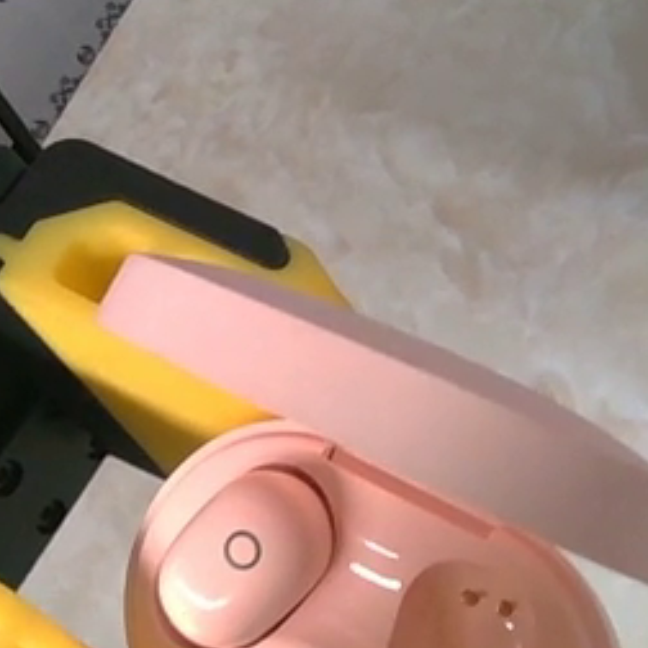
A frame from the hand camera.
If the pink earbud at x=248, y=559 stays put and the lid is nudged sideways toward it, is the lid nudged right or left?
Answer: Left
Which of the lid or the pink earbud at x=248, y=559 could be slid right, as the camera sees it, without getting any closer to the other?
Answer: The lid
If the items were listed from top to bottom as they appear in the image, would the pink earbud at x=248, y=559 come after the lid?
Answer: Yes
Rotating the picture 90 degrees counterclockwise, which would sit farther left, the pink earbud at x=248, y=559 or the lid?
Answer: The lid
